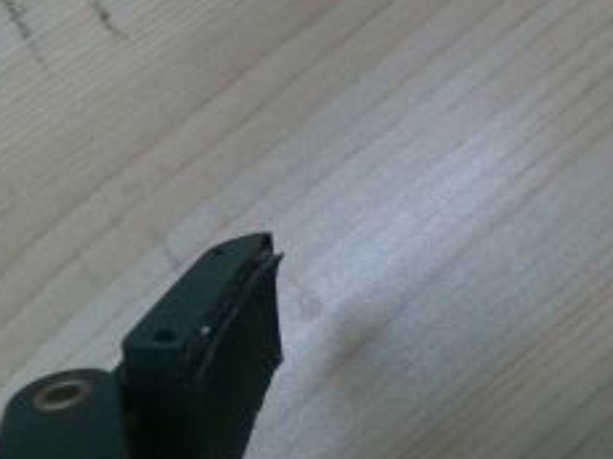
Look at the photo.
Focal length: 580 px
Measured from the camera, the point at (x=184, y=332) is 7.1 centimeters away.
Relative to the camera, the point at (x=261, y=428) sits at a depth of 13.5 centimeters.
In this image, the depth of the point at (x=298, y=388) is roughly 13.5 centimeters.
